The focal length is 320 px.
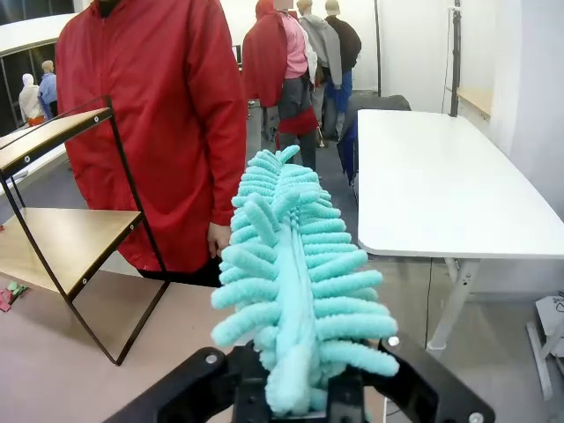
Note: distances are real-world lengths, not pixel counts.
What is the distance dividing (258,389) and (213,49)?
0.670m

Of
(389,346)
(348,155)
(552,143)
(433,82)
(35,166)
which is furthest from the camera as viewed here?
(433,82)

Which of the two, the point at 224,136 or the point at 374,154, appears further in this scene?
the point at 374,154

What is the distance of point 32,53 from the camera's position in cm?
400.3

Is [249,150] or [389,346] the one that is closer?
[389,346]

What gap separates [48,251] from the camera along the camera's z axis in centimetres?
42.0

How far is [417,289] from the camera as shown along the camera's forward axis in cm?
161.7

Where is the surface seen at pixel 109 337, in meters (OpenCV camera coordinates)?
(-0.300, 0.203, 0.469)

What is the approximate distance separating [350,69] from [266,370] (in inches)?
135.14

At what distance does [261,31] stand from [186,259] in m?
1.966

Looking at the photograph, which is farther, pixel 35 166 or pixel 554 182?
pixel 35 166

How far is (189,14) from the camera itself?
0.546 meters

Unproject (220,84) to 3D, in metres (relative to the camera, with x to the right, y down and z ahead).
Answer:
(-0.133, -0.294, 0.631)

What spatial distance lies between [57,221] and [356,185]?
230.1 cm

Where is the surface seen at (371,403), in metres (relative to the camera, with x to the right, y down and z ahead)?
(0.115, 0.236, 0.354)

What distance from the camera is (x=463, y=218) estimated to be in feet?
2.203

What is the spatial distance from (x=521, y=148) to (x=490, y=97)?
1.204 m

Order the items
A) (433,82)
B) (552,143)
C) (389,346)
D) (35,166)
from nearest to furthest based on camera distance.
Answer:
(389,346), (552,143), (35,166), (433,82)

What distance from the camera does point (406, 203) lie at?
29.70 inches

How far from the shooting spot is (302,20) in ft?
8.799

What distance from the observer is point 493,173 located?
86.2cm

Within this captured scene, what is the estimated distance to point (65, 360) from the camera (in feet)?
1.377

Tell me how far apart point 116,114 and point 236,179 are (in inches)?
12.64
